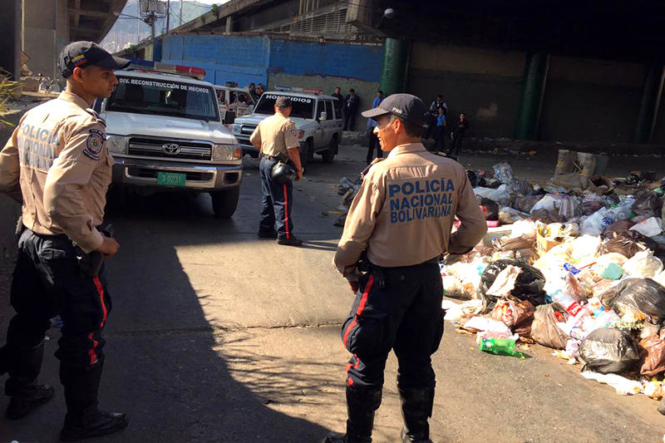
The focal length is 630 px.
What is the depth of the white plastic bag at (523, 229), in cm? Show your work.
Endpoints: (511, 228), (536, 228)
True size: about 32.9 cm
Apparent size = 536 - 511 = 25 px
Depth = focal length * true size / apparent size = 630 * 32.9 / 25 = 829.1 cm
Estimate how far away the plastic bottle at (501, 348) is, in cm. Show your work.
Endpoints: (478, 348), (524, 353)
True size: about 39.2 cm
Apparent size = sqrt((524 - 478)^2 + (353 - 348)^2) = 46 px
Depth = focal length * true size / apparent size = 630 * 39.2 / 46 = 536.9 cm
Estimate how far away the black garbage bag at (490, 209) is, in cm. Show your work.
Endpoints: (489, 199), (489, 220)
True size: about 30.9 cm
Apparent size = 220 - 199 = 21 px
Depth = focal length * true size / apparent size = 630 * 30.9 / 21 = 927.0 cm
